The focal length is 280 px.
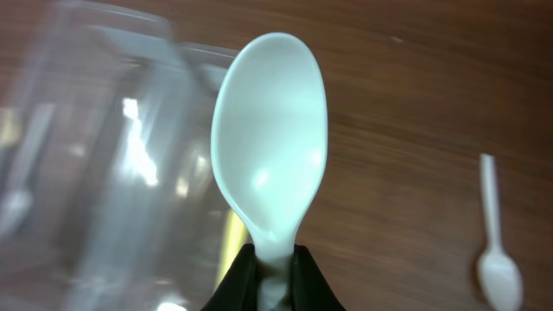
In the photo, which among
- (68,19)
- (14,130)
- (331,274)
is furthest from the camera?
(68,19)

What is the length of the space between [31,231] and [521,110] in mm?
621

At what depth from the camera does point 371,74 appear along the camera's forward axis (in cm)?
35.4

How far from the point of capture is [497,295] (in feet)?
0.976

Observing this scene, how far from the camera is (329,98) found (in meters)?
0.352

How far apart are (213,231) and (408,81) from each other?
301 millimetres

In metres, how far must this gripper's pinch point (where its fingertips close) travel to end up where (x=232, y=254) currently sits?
0.250

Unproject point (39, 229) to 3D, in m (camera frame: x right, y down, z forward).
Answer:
(-0.295, 0.094, 0.349)

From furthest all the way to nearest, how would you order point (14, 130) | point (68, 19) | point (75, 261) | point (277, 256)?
point (68, 19) → point (14, 130) → point (75, 261) → point (277, 256)

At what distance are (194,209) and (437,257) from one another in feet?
0.932

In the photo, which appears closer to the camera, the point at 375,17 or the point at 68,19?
the point at 375,17

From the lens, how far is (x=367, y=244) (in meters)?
0.319

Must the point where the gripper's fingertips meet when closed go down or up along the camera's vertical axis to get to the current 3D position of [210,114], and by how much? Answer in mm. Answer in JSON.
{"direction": "up", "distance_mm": 86}

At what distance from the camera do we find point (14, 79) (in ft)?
1.279

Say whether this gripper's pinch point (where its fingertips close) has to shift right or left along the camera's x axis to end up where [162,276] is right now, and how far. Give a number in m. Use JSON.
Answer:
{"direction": "left", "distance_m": 0.132}

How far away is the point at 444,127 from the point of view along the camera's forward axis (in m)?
0.336

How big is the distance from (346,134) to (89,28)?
0.388 metres

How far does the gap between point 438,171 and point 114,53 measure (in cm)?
44.8

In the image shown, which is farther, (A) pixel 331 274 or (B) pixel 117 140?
(B) pixel 117 140

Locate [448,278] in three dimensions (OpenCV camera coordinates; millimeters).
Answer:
(192, 137, 306)

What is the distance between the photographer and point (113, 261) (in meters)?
0.335

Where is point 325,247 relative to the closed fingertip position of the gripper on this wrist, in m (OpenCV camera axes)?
(0.059, 0.072, 0.226)

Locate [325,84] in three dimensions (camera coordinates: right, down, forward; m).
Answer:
(0.065, -0.089, 0.356)

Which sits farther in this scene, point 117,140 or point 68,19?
point 68,19

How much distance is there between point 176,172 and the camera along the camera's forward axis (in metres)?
0.349

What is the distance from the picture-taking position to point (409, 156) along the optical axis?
1.091ft

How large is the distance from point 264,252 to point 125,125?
13.63 inches
